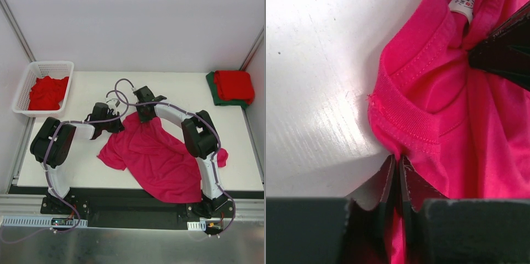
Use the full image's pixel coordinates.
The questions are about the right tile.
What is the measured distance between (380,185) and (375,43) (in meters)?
0.097

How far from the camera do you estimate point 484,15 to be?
0.159 metres

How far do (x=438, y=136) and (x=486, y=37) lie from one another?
3.25 inches

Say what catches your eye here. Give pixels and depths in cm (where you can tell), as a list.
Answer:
- ribbed collar [403, 117]: 14.2 cm
- neck label [462, 7]

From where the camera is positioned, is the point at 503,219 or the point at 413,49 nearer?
the point at 503,219

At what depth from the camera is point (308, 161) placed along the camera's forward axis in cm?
12.8

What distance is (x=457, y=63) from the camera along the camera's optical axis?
0.164 meters

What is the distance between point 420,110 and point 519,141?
0.323 feet

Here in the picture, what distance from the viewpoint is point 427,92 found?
15.3cm

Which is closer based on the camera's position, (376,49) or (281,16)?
(281,16)

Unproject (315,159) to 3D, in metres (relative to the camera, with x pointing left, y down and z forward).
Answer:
(0.050, 0.017, 0.130)

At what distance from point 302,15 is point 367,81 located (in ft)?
0.172

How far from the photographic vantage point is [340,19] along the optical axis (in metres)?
0.133

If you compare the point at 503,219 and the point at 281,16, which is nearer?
the point at 503,219

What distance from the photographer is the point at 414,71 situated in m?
0.145

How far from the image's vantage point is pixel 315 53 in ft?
0.420

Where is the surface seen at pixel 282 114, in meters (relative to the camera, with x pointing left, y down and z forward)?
(0.065, -0.010, 0.122)

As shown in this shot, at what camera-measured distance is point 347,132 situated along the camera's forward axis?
0.453 ft
